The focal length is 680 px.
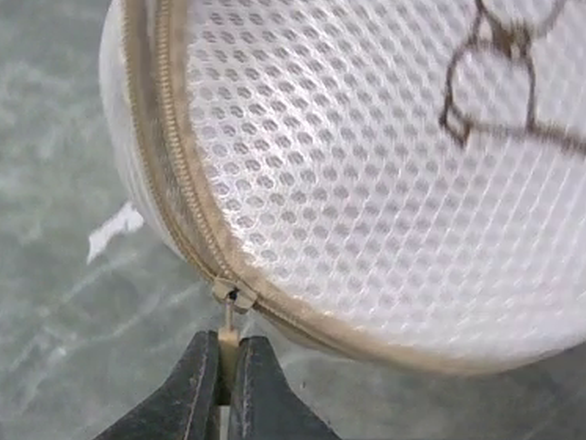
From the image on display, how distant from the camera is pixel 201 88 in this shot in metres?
0.15

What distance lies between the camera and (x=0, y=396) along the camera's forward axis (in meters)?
0.28

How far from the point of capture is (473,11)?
0.524 ft

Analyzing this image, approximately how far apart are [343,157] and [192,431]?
8.1 cm

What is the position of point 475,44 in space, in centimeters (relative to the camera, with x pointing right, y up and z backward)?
(4.1, 4.0, -16.0)

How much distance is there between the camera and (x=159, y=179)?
0.486 ft

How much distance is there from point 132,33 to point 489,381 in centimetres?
19.1

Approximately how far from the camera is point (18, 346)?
0.29m

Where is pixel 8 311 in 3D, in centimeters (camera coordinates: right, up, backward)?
(-12.8, -4.1, -29.8)

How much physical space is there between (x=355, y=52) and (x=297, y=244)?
0.04 m

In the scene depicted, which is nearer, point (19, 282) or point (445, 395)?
point (445, 395)

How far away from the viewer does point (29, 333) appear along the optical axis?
293mm

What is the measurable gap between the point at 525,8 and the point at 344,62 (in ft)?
0.14

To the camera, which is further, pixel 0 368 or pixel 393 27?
pixel 0 368

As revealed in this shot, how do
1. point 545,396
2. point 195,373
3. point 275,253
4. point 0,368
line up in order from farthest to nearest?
point 0,368 > point 545,396 > point 275,253 > point 195,373

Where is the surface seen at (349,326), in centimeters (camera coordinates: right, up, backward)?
(1.2, -2.3, -15.0)

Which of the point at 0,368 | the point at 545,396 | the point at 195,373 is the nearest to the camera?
the point at 195,373

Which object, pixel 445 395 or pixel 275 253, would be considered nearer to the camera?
pixel 275 253

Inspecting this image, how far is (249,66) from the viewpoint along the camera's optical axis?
0.15 m

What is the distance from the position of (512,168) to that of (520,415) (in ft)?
0.44

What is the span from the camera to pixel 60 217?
31.3 cm

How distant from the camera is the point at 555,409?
0.845 ft

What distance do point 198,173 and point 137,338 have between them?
158mm
